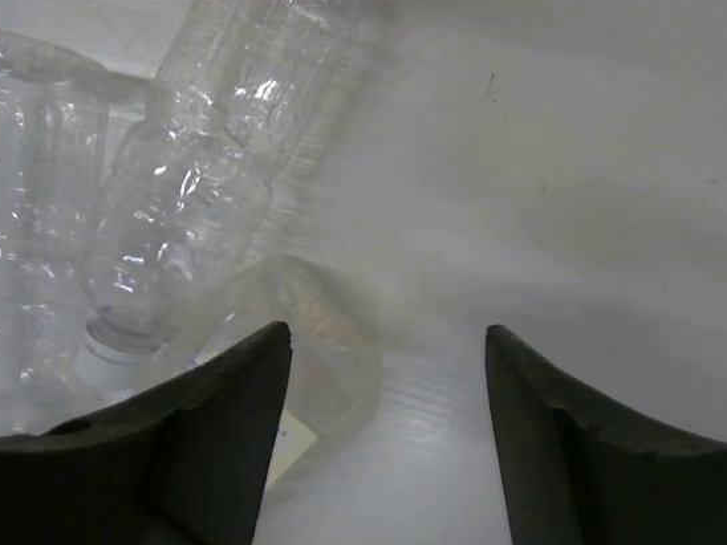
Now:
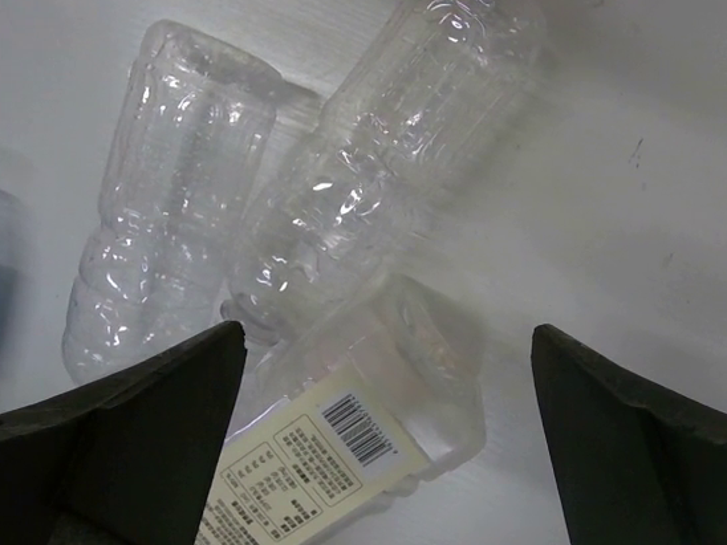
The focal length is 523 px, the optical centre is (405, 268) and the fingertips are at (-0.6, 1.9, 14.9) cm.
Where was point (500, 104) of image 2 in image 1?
[333, 57]
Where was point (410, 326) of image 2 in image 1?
[293, 305]
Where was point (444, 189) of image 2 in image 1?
[304, 157]
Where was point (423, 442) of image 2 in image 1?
[312, 417]
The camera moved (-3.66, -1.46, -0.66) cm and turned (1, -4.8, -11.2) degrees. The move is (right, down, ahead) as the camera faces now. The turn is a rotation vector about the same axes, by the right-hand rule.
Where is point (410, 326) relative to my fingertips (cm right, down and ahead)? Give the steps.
In image 1: (293, 305)
Lens distortion: small
Corrected for the turn = (293, 305) rotated by (-1, 4.8, 11.2) degrees = (332, 296)
Parallax in x = 332 - 410 = -78 px
Pixels from centre = 332 - 405 = -73 px
Depth = (focal length * move right - pixels from centre * move ahead) / parallax = (523 * (-3.66) - (-73) * (-0.66)) / (-78) = (-1914.18 - 48.18) / (-78) = -1962.36 / (-78) = 25.2 cm
Right of the camera = (x - centre x) * depth / focal length = (410 - 405) * 25.2 / 523 = 0.2 cm
Down from the camera = (y - centre y) * depth / focal length = (326 - 268) * 25.2 / 523 = 2.8 cm
From the fingertips = (right, down, depth) - fingertips = (0.2, 2.8, 25.2) - (-0.6, 1.9, 14.9) = (0.8, 0.9, 10.3) cm
Between the fingers? no
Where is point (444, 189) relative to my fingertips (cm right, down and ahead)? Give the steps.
In image 1: (304, 157)
Lens distortion: small
Corrected for the turn = (304, 157) rotated by (-1, 4.8, 11.2) degrees = (371, 155)
Parallax in x = 371 - 444 = -73 px
Pixels from centre = 371 - 405 = -34 px
Depth = (focal length * move right - pixels from centre * move ahead) / parallax = (523 * (-3.66) - (-34) * (-0.66)) / (-73) = (-1914.18 - 22.44) / (-73) = -1936.62 / (-73) = 26.5 cm
Right of the camera = (x - centre x) * depth / focal length = (444 - 405) * 26.5 / 523 = 2.0 cm
Down from the camera = (y - centre y) * depth / focal length = (189 - 268) * 26.5 / 523 = -4.0 cm
From the fingertips = (right, down, depth) - fingertips = (2.0, -4.0, 26.5) - (-0.6, 1.9, 14.9) = (2.6, -5.9, 11.6) cm
Between the fingers? no
